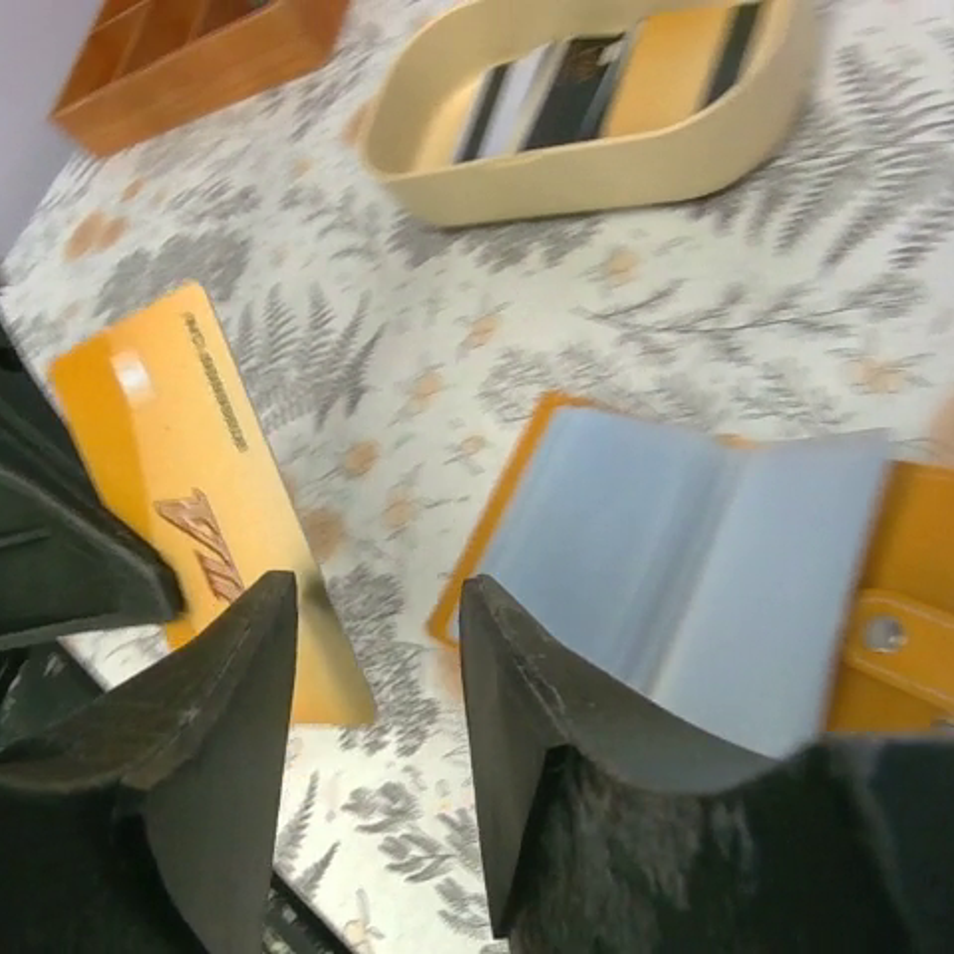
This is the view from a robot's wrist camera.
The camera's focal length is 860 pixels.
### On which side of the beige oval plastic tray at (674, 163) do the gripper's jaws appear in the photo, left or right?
Left.

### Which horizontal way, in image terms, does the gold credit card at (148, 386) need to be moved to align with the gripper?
Right.

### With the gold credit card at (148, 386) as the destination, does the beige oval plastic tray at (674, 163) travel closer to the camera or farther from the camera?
Closer.

